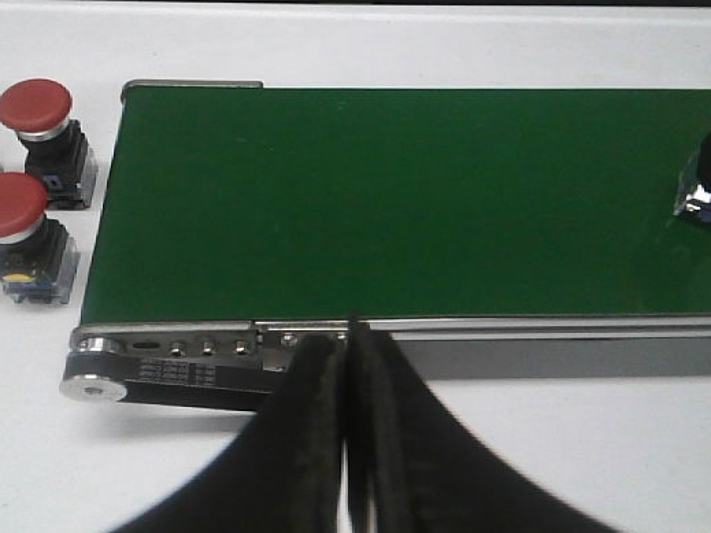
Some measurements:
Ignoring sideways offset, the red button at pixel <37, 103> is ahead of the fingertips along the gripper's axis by 27.5 cm.
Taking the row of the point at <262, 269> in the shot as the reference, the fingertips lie below it.
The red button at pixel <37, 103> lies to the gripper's left.
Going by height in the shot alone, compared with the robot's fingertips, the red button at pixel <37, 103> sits higher.
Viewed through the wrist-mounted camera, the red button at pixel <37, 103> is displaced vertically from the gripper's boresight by 0.5 cm up.
